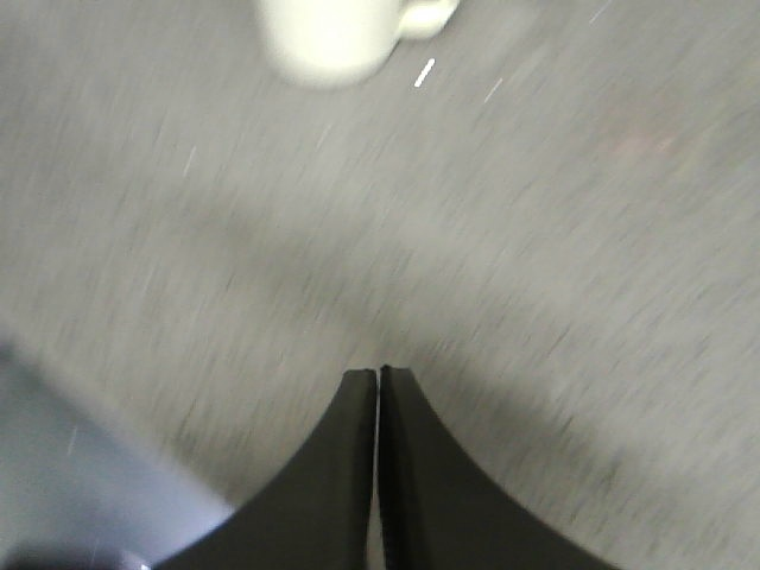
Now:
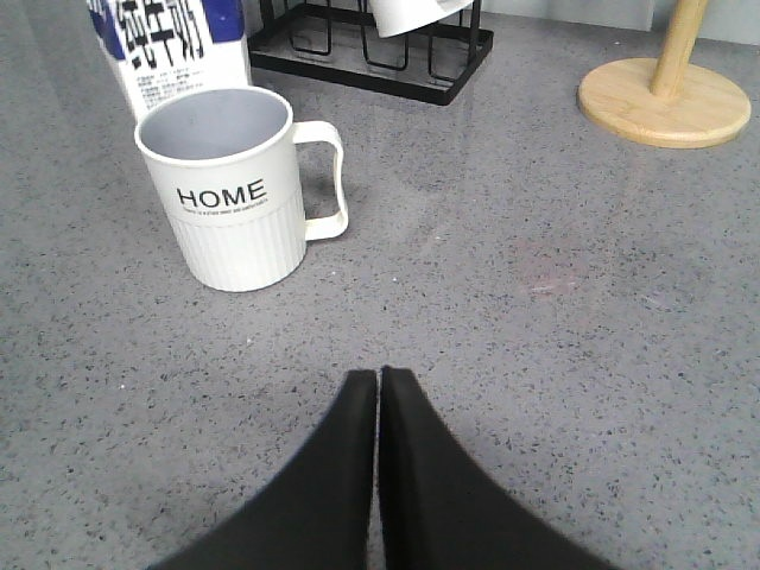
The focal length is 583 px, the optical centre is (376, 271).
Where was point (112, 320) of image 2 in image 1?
[173, 105]
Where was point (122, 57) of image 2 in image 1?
out of view
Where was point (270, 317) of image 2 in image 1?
[341, 127]
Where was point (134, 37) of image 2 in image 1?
out of view
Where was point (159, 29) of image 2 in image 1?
out of view
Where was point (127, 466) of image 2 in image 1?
[187, 253]
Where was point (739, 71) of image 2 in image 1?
out of view
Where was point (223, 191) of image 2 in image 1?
out of view
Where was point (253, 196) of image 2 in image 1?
out of view
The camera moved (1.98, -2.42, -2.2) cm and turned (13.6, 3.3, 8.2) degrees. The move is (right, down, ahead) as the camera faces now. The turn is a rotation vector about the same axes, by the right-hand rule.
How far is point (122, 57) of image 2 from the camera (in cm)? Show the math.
Same point in image 1: out of view, so can't triangulate
Depth by eye ~ 35.3 cm
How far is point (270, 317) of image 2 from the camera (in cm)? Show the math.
Same point in image 1: (341, 127)
Lens distortion: small
Without the rotation = (341, 127) rotated by (-13.6, -3.3, -8.2) degrees = (299, 276)
Shift in y = 276 - 317 = -41 px
Pixels from centre = 276 - 271 = 5 px
Depth = (focal length * move down - pixels from centre * move ahead) / shift = (583 * (-2.42) - 5 * (-2.2)) / (-41) = (-1410.86 - (-11)) / (-41) = -1399.86 / (-41) = 34.1 cm
